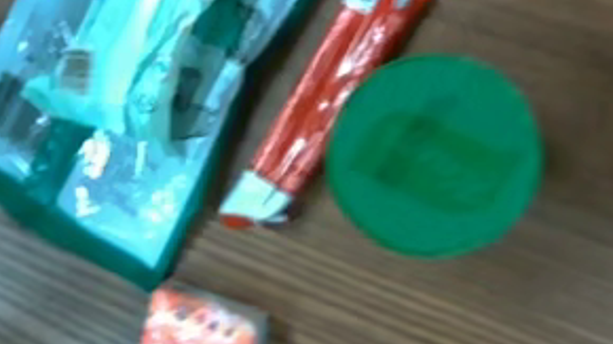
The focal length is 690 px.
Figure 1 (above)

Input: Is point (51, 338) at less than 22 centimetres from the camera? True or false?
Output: False.
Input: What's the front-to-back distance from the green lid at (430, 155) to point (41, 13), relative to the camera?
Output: Point (41, 13) is farther by 9.3 centimetres.
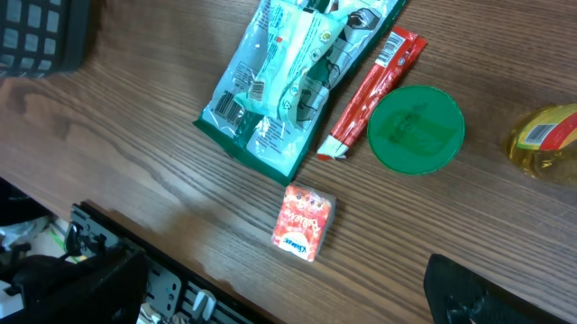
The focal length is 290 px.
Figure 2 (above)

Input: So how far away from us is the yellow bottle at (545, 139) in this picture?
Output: 19.0 centimetres.
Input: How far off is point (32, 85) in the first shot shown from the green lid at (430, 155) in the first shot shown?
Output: About 18.0 centimetres, straight-line.
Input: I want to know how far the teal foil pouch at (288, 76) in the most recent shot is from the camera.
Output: About 28.0 centimetres from the camera.
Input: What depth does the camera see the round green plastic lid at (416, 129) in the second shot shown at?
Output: Close to 21.0 centimetres.
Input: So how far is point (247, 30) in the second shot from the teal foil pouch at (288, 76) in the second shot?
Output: They're about 9.1 centimetres apart.
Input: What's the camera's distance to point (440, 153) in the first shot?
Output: Estimated at 22.8 centimetres.
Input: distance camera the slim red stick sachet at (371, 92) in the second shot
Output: It's roughly 28.7 centimetres from the lens.
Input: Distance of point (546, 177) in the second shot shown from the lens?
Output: That's 19.0 centimetres.
